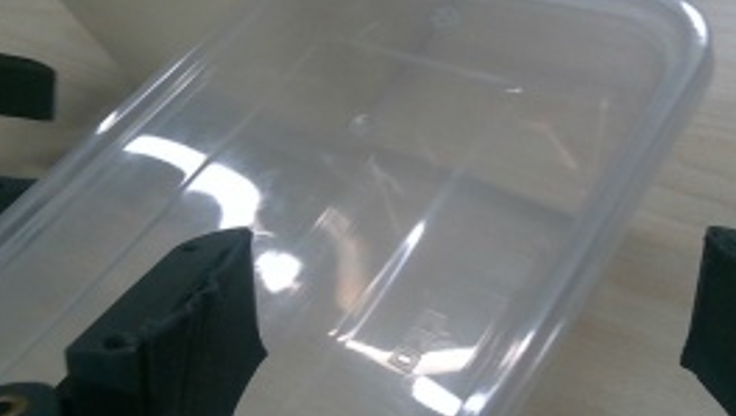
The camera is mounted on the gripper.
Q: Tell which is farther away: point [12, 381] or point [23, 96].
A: point [23, 96]
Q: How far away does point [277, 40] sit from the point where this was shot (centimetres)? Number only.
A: 26.5
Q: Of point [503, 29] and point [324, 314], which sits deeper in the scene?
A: point [503, 29]
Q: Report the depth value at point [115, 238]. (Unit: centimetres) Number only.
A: 22.6
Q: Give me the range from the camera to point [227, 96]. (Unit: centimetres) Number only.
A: 25.4
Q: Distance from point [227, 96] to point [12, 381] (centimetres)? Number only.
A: 12.7
